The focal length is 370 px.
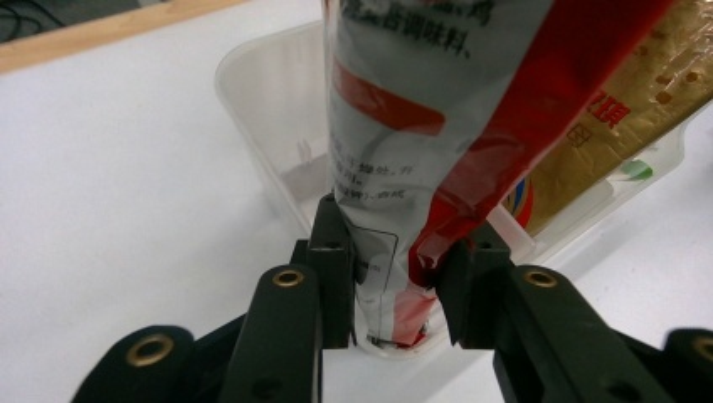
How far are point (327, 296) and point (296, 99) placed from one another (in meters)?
0.136

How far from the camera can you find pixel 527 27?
4.1cm

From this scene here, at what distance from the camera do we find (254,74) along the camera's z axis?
16.2 centimetres

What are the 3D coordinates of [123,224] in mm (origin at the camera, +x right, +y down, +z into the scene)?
(-135, 13, 210)

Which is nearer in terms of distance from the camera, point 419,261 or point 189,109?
point 419,261

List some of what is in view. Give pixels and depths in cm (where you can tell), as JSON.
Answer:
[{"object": "red pouch", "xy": [436, 126], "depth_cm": 5.4}, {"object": "clear tray", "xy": [251, 93]}]

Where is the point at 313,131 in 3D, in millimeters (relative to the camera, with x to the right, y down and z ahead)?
(-26, -42, 220)

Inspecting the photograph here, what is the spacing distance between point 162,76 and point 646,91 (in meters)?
0.288

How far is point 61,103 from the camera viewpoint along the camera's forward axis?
0.245m

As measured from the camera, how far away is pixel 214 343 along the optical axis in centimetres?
6.5

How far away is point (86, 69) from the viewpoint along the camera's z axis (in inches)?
10.26

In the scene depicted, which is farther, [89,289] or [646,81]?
[89,289]

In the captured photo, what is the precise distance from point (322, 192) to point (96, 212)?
13.2 cm

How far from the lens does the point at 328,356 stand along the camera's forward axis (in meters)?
0.189

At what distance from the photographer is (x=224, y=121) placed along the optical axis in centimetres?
25.1

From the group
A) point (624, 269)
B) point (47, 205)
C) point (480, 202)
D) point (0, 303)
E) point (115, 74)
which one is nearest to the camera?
point (480, 202)

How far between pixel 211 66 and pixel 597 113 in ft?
0.829

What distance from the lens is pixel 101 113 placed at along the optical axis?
0.245 metres
